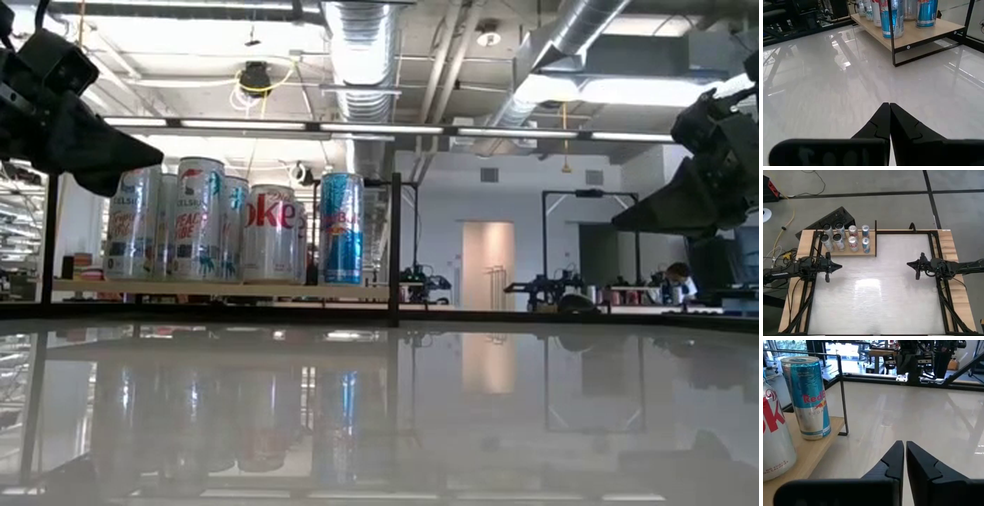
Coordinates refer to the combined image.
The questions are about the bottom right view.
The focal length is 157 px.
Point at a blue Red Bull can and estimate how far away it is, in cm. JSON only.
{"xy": [809, 397], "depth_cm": 24.1}
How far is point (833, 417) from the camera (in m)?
0.352
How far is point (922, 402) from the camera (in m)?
0.577
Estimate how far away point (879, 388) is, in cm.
70.5
